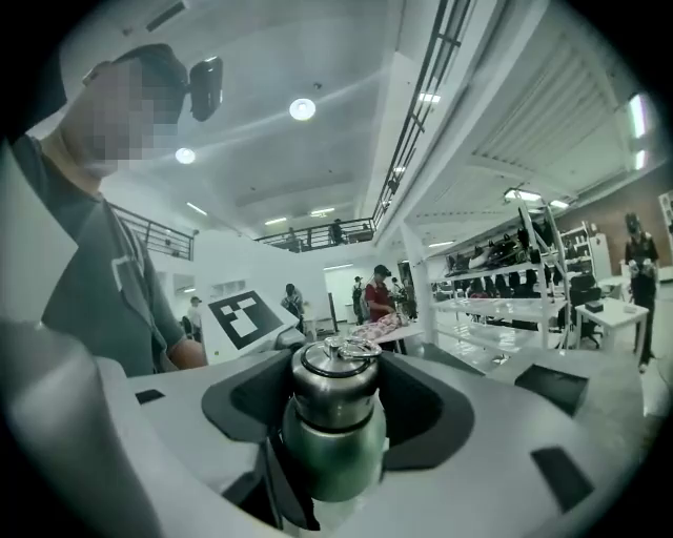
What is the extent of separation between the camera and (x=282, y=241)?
5919 mm

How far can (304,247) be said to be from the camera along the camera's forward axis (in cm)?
591.7

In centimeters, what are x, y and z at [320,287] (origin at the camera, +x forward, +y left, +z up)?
(393.3, 40.0, -36.5)

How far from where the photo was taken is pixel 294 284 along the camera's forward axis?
384.0cm

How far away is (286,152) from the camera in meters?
3.98

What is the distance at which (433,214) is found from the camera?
329.5cm

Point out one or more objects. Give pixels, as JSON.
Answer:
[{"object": "lid", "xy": [334, 378]}]

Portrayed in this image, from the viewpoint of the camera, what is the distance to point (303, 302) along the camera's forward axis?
12.276 feet

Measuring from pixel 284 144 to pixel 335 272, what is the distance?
466.3 cm

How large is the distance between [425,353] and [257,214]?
8.06 metres

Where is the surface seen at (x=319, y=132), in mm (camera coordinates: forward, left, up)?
(3468, 462, 3804)

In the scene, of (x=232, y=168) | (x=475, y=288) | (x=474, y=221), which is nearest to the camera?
(x=475, y=288)

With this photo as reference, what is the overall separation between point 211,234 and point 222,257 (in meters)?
0.89

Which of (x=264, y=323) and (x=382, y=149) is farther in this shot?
(x=382, y=149)

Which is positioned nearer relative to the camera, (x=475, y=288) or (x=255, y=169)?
(x=475, y=288)

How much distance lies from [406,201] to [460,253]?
1310 mm

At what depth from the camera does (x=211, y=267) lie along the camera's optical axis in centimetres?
362.1

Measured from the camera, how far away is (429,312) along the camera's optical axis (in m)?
2.60
